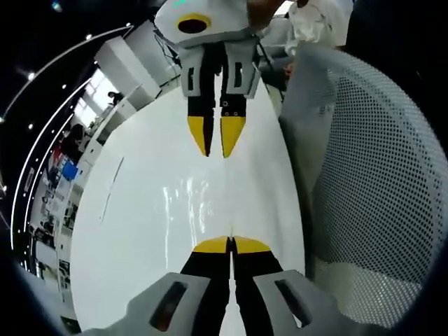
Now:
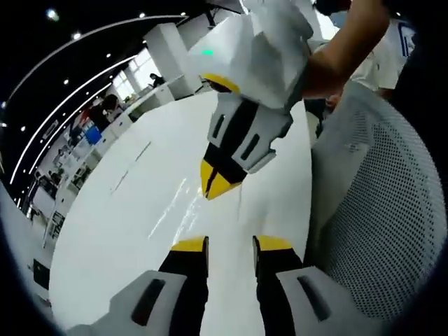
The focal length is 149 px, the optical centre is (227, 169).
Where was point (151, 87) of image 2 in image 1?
[112, 105]
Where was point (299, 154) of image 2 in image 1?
[268, 126]
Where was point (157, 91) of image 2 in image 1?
[119, 107]
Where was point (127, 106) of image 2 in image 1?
[94, 131]
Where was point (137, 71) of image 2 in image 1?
[95, 93]
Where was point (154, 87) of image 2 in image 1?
[114, 104]
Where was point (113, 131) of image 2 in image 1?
[87, 160]
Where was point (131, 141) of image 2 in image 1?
[106, 163]
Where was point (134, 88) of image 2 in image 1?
[95, 112]
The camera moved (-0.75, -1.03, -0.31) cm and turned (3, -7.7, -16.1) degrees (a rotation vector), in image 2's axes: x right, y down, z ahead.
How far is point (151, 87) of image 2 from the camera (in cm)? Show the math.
Match in image 1: (112, 105)
Lens distortion: too large to triangulate
Estimated depth ≈ 373.8 cm
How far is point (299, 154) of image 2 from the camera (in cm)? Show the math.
Match in image 1: (268, 126)
Lens distortion: too large to triangulate
Estimated depth ≈ 27.8 cm
